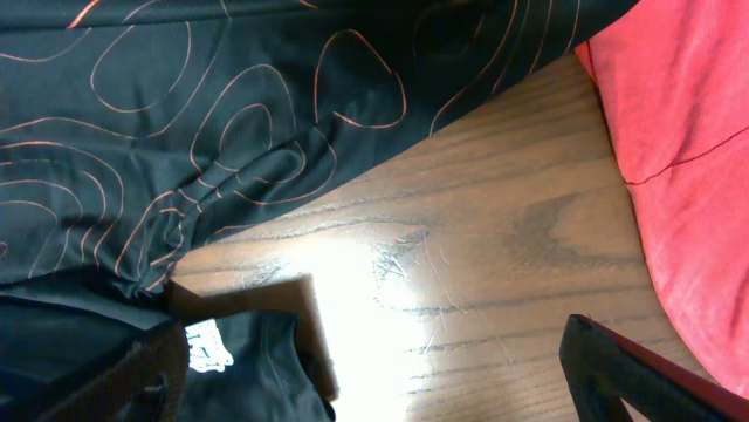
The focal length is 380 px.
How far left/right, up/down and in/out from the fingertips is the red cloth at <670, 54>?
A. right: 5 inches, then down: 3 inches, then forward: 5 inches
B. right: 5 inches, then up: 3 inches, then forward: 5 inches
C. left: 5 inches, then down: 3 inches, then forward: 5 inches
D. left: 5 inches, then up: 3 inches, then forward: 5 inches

B

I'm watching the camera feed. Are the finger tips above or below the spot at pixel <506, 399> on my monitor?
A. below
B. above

B

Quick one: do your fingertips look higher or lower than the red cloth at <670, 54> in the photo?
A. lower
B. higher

A

